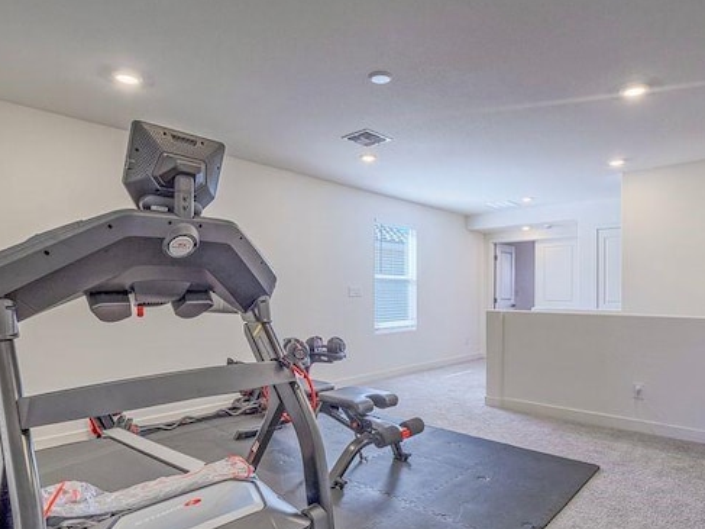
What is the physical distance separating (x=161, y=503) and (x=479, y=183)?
4642 millimetres

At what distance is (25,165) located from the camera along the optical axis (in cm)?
351

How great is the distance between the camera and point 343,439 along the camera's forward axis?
3534mm

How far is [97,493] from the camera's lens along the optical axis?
2018 mm

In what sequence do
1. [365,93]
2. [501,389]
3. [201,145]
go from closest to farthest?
1. [201,145]
2. [365,93]
3. [501,389]

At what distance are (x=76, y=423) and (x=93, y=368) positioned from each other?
1.37 ft

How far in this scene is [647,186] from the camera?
4627 mm

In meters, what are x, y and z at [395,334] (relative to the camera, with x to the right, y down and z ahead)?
(0.59, 0.93, 6.07)

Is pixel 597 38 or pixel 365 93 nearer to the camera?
pixel 597 38

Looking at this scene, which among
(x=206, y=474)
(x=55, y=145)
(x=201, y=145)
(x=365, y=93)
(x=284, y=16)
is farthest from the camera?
(x=55, y=145)

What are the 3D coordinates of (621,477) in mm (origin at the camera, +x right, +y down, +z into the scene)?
(1667, 1317, 2656)

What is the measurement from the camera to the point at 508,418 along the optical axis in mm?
4001

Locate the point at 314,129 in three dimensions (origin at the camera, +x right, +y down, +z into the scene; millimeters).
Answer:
(-283, -1053, 3756)

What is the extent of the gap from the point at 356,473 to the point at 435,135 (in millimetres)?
2637

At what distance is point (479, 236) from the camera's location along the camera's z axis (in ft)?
25.3

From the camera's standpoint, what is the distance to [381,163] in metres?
4.63

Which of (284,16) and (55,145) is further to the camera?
(55,145)

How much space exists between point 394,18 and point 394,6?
0.29ft

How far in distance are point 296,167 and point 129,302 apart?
11.6 feet

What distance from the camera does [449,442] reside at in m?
3.37

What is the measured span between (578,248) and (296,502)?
17.6 feet

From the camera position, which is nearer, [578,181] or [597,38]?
[597,38]

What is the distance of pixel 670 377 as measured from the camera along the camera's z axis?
338cm
